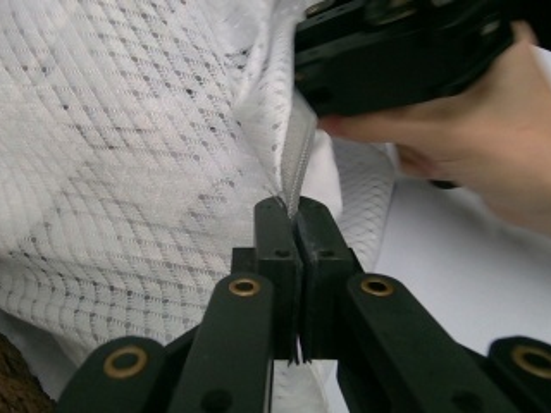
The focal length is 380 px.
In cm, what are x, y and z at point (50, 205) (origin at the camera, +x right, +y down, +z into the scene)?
(-9.2, 0.0, 14.6)

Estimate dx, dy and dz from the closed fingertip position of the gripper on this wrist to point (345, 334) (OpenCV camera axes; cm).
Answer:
(1.2, 1.7, -4.1)

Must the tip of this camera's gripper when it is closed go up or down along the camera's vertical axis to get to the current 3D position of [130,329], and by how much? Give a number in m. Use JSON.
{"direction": "down", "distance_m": 0.036}

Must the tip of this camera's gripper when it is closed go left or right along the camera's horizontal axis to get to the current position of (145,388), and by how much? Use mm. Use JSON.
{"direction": "left", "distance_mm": 19}

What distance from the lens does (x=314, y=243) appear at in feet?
0.27

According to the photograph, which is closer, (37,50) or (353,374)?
(353,374)

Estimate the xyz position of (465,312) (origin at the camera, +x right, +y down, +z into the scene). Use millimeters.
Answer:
(92, 51, 187)

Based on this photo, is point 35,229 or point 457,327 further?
point 457,327

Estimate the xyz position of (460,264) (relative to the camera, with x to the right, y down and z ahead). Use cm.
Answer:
(9.6, 3.0, 20.2)

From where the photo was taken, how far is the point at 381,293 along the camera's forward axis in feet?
0.23

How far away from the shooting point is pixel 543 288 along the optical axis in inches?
7.86

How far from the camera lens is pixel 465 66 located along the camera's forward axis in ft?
0.42

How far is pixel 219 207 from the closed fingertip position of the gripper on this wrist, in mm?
33

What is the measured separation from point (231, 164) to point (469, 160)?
95 mm

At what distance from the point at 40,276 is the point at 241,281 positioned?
11.5cm

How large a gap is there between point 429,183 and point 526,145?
0.282 ft

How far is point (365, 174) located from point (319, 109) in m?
0.08

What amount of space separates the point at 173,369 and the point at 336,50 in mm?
122

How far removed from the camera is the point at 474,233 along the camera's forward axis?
0.21 meters

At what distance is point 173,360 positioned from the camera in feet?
0.19

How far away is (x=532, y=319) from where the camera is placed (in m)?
0.19

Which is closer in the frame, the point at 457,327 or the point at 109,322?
the point at 109,322

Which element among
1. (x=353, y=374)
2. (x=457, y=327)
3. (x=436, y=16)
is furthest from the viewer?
(x=457, y=327)

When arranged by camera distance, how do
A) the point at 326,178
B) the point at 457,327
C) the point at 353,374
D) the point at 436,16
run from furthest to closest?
the point at 457,327 → the point at 326,178 → the point at 436,16 → the point at 353,374

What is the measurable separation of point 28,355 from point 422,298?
0.18m

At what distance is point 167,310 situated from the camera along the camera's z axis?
13.4 centimetres

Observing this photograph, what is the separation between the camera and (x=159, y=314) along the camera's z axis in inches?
5.22
